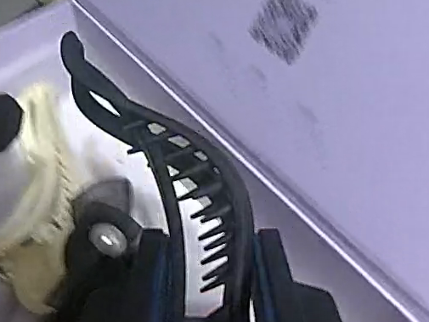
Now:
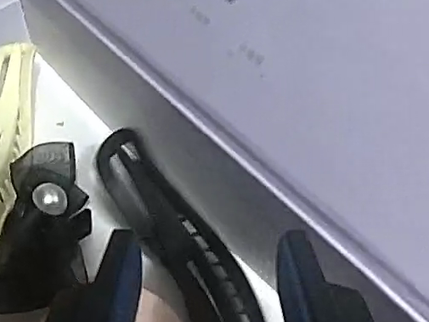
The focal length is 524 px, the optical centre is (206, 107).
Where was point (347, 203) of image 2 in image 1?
[388, 249]
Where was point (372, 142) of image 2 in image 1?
[412, 196]
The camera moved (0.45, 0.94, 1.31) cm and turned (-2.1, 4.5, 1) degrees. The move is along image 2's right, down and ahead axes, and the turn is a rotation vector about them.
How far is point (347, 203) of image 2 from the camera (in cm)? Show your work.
In image 1: (388, 249)
Lens distortion: too large to triangulate
Depth by eye ≈ 12.7 cm
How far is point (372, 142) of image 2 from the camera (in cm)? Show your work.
In image 1: (412, 196)
Lens distortion: too large to triangulate
Depth by eye ≈ 12.1 cm
